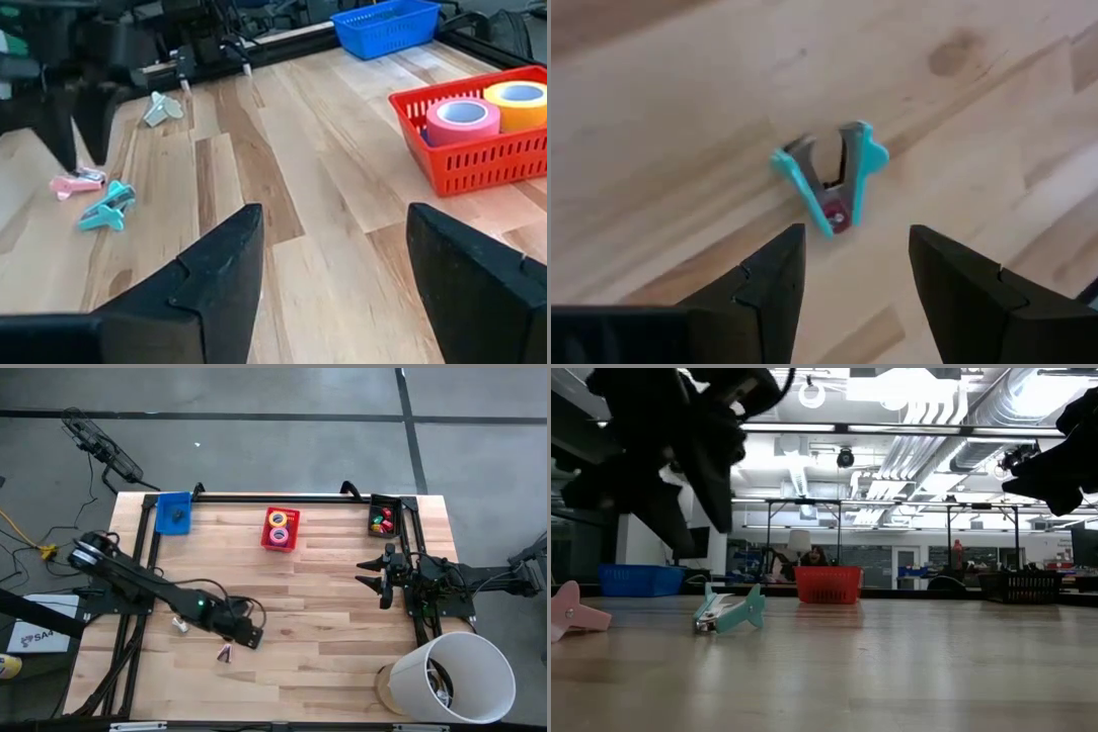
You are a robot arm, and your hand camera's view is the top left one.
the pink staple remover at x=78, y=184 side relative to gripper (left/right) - left
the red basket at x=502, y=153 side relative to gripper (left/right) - right
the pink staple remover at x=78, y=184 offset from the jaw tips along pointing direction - 332 mm
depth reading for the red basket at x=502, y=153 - 337 mm
